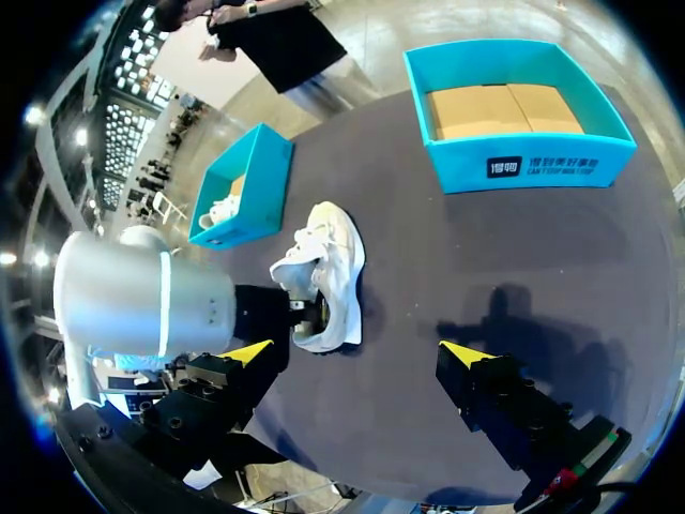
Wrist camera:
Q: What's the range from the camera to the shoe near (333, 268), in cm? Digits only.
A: 36.8
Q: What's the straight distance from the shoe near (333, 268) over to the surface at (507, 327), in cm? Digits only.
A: 29.9
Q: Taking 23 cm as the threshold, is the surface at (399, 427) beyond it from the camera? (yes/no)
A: yes
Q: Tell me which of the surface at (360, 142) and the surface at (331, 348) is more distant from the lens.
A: surface at (360, 142)
